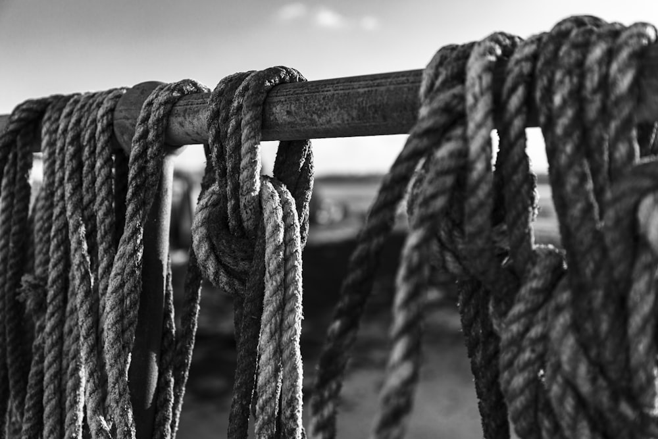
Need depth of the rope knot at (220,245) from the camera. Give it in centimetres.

73.8 centimetres

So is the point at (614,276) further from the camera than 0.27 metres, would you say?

yes

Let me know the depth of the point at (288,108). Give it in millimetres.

713 millimetres

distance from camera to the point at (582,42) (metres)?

0.571 metres

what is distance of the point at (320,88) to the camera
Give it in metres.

0.694 metres

